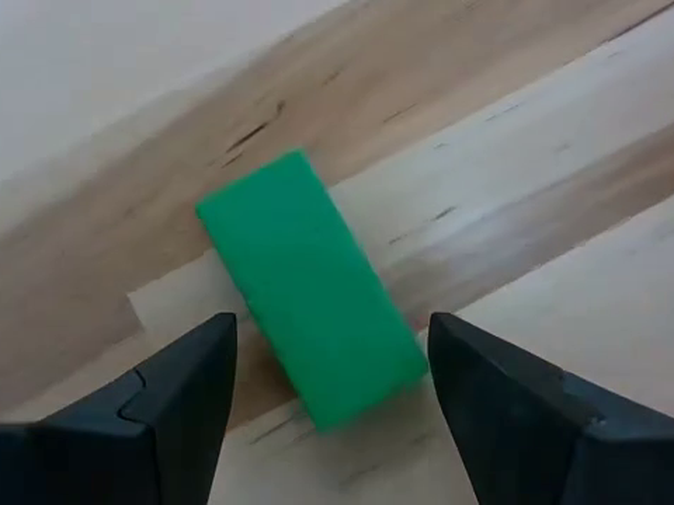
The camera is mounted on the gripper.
the green block at (315, 286) depth estimate - 11 centimetres
the point at (332, 215) distance from viewpoint - 11 centimetres
the point at (316, 199) or the point at (631, 98) nearer camera - the point at (316, 199)
distance from camera to the point at (618, 63) - 13 centimetres
